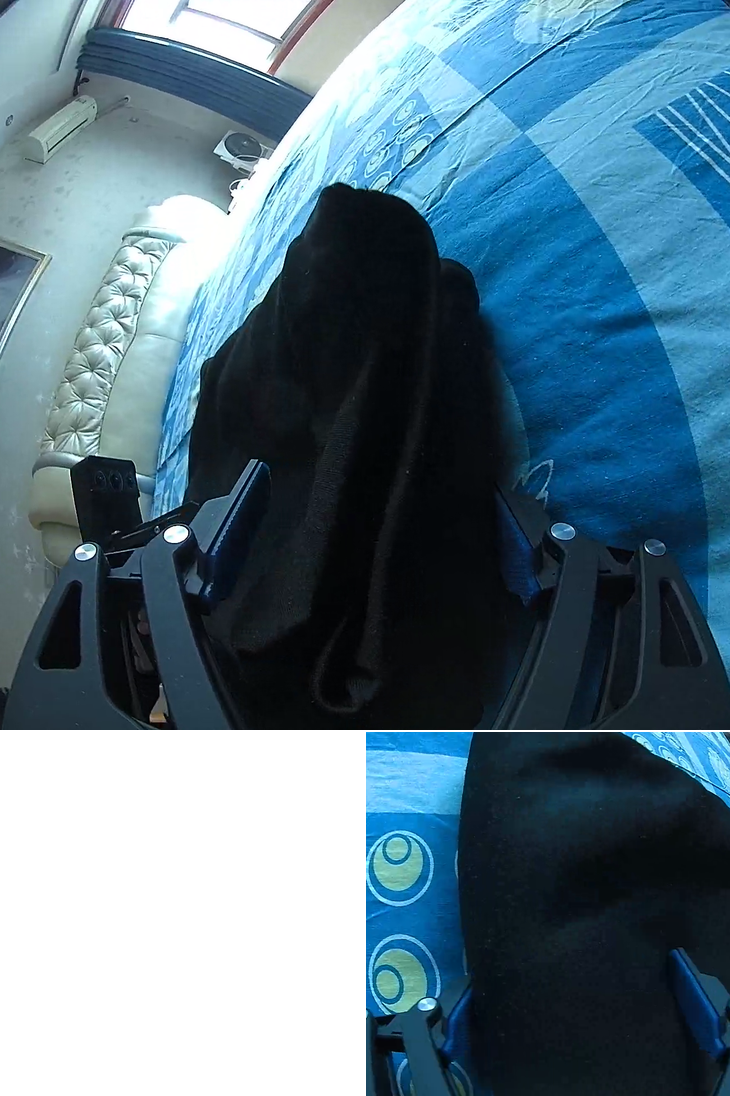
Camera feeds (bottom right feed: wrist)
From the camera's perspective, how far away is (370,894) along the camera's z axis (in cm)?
9.5

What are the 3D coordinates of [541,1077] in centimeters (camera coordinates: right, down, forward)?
(-0.5, 5.9, 8.0)

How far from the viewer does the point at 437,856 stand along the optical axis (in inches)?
4.42

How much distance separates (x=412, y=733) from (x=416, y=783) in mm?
42

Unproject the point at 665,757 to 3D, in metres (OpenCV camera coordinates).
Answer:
(0.134, -0.183, 0.241)

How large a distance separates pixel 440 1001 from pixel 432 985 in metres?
0.02

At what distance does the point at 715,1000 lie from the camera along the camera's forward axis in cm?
7.0

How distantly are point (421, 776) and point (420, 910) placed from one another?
73 mm

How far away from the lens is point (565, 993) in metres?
0.09

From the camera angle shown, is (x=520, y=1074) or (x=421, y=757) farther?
(x=421, y=757)

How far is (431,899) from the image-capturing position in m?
0.11

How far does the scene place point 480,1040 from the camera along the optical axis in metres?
0.09

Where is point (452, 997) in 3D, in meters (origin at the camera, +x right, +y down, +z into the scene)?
(-0.033, 0.029, 0.083)

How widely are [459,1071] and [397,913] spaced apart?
7.2cm

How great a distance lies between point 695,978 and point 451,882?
0.11 m

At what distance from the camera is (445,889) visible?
11.2cm

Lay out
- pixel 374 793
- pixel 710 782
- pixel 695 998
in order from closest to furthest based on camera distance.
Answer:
pixel 695 998 → pixel 374 793 → pixel 710 782

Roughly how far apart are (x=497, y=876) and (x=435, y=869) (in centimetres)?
3.9

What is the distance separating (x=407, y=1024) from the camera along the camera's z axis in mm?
63

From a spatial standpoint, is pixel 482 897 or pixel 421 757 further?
pixel 421 757

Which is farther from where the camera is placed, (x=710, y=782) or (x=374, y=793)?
(x=710, y=782)

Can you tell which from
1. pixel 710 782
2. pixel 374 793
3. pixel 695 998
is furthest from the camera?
pixel 710 782

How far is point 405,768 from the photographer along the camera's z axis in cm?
11.0
